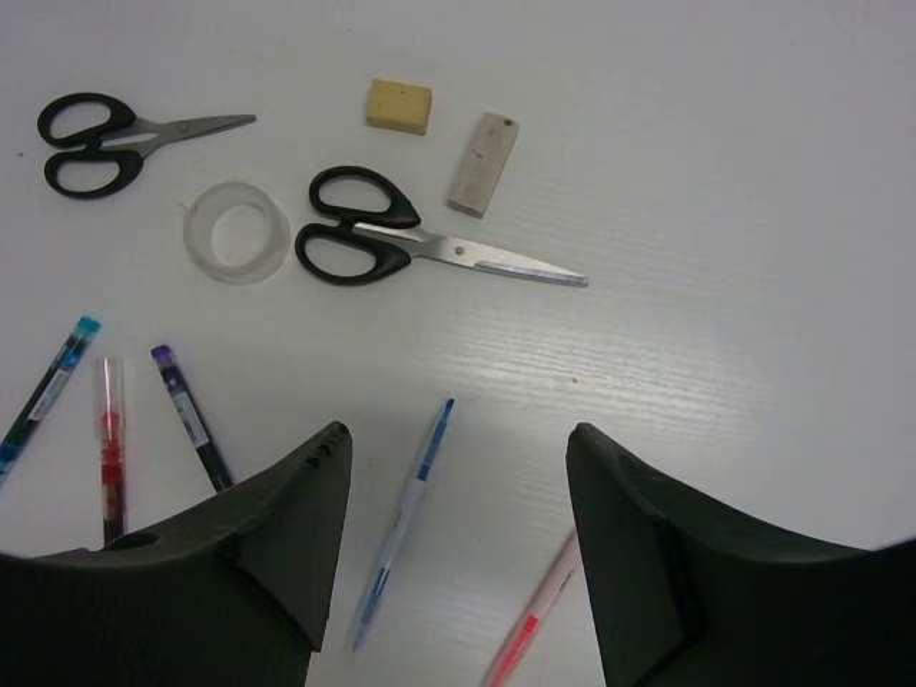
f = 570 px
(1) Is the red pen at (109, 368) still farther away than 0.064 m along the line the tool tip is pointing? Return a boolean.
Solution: True
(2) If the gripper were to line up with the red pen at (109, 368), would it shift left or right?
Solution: left
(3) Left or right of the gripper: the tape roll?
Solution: For the tape roll, it's left.
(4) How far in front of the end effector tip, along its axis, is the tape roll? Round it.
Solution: 0.18 m more.
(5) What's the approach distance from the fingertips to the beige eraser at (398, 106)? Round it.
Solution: It's 0.21 m.
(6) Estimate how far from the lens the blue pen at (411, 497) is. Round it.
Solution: Looks like 0.29 m.
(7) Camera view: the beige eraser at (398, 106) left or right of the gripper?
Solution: The beige eraser at (398, 106)? left.
